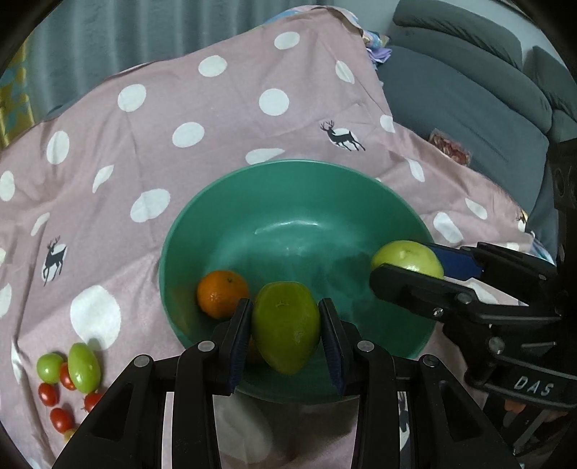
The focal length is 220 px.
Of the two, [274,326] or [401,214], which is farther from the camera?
[401,214]

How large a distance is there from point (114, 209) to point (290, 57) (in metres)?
0.491

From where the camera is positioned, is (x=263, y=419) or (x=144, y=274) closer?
(x=263, y=419)

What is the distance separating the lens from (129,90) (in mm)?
300

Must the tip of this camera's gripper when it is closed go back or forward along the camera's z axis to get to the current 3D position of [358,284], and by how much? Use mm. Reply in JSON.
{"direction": "forward", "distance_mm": 81}

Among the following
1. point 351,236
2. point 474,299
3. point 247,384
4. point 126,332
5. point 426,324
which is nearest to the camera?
point 474,299

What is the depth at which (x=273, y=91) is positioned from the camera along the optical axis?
1.350 ft

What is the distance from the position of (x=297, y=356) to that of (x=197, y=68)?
0.572 metres

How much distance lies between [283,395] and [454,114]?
2.304ft

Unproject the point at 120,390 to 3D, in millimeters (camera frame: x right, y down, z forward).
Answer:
(-55, 47, 46)

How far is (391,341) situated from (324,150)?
1.169 feet

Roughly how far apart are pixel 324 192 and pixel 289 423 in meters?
0.212

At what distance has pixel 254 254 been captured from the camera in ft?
0.734

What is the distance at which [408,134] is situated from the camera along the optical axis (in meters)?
0.465

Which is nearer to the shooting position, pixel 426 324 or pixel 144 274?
pixel 426 324

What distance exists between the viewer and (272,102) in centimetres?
41.9

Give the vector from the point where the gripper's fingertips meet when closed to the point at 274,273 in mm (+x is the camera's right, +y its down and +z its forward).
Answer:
(-12, -9, 84)

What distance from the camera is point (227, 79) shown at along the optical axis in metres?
0.385

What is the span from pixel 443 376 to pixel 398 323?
0.105m

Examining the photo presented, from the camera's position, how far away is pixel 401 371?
0.213 ft

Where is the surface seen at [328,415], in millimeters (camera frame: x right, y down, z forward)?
(30, 122, 125)

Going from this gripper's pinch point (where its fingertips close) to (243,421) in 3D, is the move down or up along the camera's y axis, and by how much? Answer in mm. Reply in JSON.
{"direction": "down", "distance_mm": 80}

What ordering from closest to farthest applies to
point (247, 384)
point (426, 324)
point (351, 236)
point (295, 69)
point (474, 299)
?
point (474, 299) < point (247, 384) < point (426, 324) < point (351, 236) < point (295, 69)

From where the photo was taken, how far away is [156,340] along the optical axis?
6.04 inches

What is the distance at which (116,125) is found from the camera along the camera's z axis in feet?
1.021

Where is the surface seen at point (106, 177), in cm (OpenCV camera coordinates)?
(-34.5, -13.2, 30.5)

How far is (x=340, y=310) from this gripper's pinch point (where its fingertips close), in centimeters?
8.4
